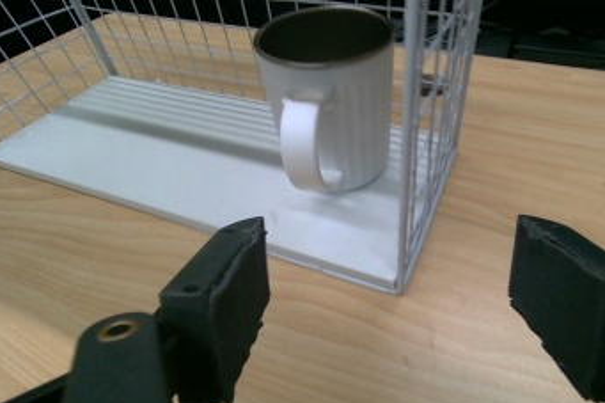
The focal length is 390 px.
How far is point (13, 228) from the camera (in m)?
0.30
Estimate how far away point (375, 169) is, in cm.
28.2
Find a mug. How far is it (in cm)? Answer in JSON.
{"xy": [327, 98], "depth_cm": 21.4}
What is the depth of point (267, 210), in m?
0.28
